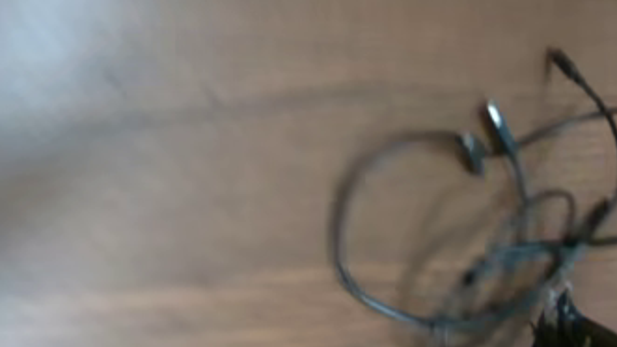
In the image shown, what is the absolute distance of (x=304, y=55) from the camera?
14.16 inches

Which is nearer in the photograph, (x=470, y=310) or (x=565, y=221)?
(x=470, y=310)

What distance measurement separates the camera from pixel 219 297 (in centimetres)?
35.3

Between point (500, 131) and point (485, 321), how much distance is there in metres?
0.145

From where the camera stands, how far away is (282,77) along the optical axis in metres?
0.353

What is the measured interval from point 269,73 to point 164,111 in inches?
2.63

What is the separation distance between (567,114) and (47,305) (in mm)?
411

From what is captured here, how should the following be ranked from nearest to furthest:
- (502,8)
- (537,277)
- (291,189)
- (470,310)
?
(291,189) < (502,8) < (470,310) < (537,277)

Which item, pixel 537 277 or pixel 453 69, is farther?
pixel 537 277

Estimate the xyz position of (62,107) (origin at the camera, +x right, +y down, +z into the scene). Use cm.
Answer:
(-12.2, -3.2, 28.7)

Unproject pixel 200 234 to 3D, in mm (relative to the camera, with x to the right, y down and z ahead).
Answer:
(-61, 34, 341)

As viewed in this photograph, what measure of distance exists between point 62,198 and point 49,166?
18 millimetres

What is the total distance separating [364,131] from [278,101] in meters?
0.067

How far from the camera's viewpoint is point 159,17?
30.7cm

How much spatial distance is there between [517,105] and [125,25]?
0.997 feet

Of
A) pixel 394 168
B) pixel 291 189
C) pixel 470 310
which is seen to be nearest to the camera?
pixel 291 189

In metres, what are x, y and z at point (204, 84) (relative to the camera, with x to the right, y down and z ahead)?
(-0.058, -0.049, 0.327)

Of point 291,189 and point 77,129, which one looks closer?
point 77,129

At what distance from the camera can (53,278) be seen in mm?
299

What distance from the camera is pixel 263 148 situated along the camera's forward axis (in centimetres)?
35.4

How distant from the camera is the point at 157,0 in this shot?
305 millimetres

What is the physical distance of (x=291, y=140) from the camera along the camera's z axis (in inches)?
14.34

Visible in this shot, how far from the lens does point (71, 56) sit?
0.285 meters
